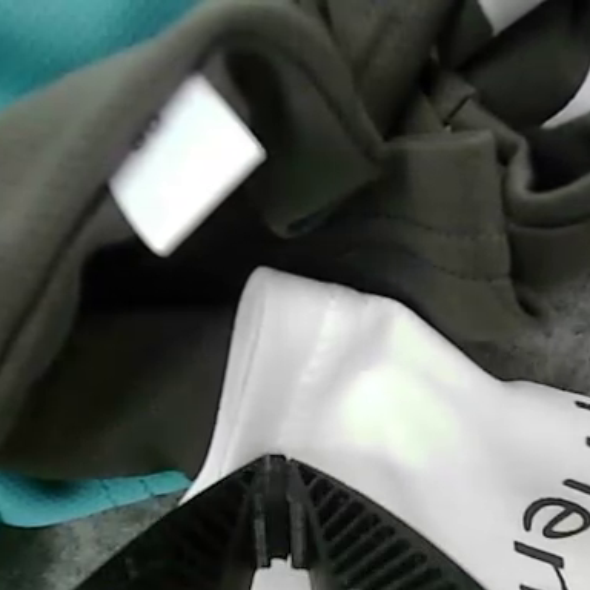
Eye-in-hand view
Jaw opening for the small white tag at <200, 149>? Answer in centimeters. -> Around 1.6 cm
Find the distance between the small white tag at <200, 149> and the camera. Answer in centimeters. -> Around 7.3 cm
